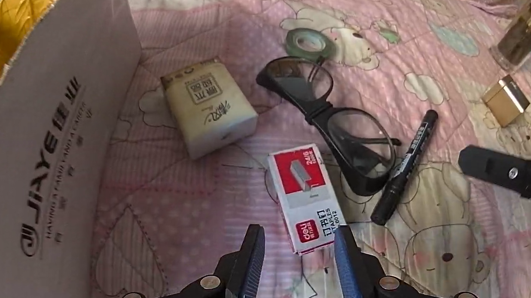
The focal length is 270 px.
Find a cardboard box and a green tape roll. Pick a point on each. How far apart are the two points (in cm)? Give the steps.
Cardboard box: pixel (309, 204), depth ≈ 17.0 cm
Green tape roll: pixel (311, 45), depth ≈ 25.3 cm
Difference in the image plane ≈ 14.8 cm
Depth difference = 25.3 - 17.0 = 8.3 cm
Straight-line distance = √(difference in the image plane² + depth difference²) = √(14.8² + 8.3²) = 17.0 cm
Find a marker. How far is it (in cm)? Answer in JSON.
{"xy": [395, 188], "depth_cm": 19.3}
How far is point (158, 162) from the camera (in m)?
0.179
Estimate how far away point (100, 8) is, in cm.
12.1
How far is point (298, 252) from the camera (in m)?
0.160
